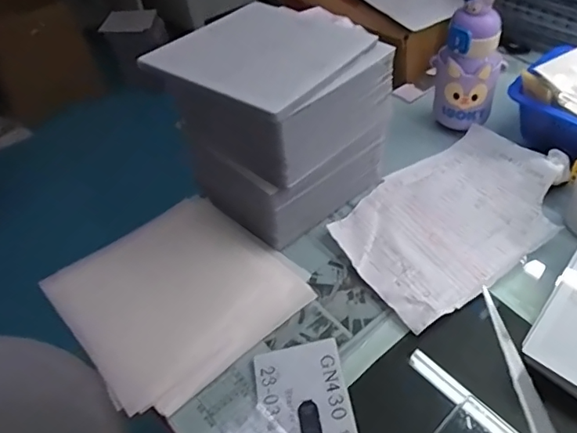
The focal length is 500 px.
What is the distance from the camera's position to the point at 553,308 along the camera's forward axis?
0.468 meters

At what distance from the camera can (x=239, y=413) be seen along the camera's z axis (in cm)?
47.2

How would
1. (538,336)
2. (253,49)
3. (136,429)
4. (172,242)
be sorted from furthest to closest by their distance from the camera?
(136,429)
(172,242)
(253,49)
(538,336)

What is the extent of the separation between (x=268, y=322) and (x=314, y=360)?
0.219 ft

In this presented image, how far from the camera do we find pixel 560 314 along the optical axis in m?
0.462

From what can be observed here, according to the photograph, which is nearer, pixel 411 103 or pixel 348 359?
pixel 348 359

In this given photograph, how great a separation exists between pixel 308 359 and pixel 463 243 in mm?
225

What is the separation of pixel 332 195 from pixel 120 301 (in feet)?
0.837

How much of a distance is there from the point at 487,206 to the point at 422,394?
0.844ft

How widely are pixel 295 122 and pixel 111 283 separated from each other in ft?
0.903

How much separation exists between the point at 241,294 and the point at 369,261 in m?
0.144

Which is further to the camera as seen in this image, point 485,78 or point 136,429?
point 136,429

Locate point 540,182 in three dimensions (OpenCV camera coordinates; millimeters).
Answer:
(315, -41, 586)

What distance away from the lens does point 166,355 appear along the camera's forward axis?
0.524 m

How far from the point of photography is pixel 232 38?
1.801 feet

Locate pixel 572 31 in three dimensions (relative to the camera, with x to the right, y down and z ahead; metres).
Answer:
(0.498, -0.324, 0.799)

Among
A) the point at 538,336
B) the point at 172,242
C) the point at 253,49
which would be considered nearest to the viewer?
the point at 538,336

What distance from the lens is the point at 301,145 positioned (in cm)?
49.7

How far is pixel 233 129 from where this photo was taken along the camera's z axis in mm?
510

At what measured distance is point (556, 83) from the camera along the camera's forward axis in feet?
2.132

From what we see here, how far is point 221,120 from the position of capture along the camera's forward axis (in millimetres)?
507

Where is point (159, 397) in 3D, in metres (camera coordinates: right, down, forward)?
(-0.112, 0.162, 0.491)

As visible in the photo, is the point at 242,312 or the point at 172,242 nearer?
the point at 242,312
